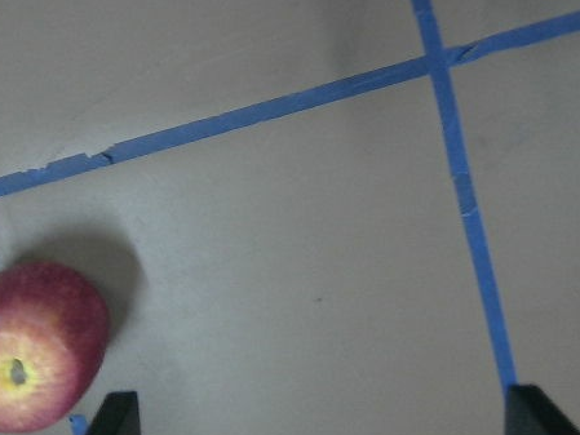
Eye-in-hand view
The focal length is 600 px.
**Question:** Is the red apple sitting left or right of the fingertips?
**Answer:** Left, as far as I can tell.

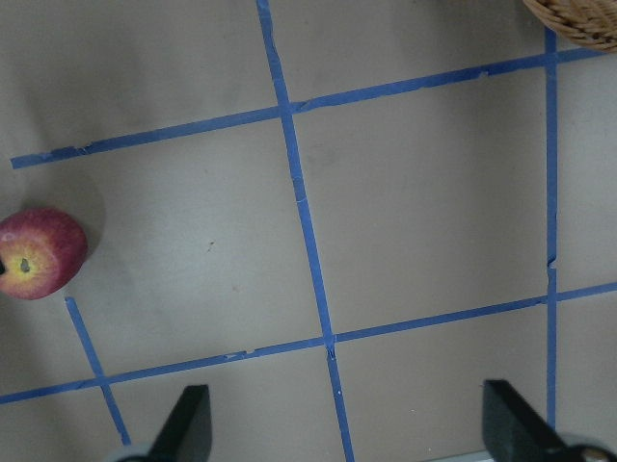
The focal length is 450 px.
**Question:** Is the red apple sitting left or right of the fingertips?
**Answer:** Left, as far as I can tell.

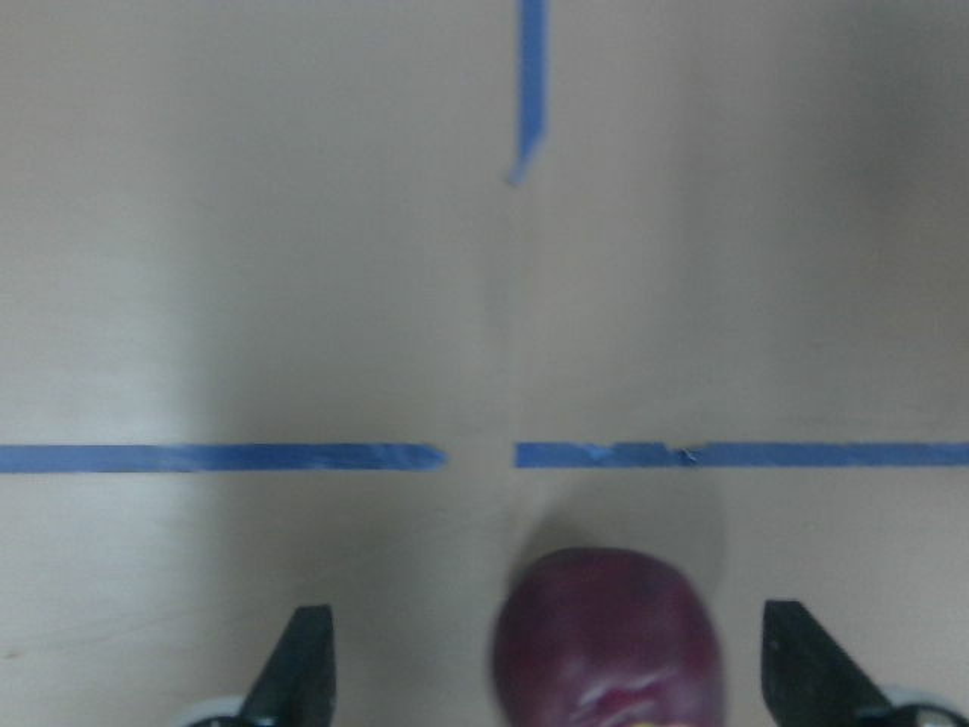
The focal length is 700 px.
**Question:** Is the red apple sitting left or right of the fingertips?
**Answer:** Right, as far as I can tell.

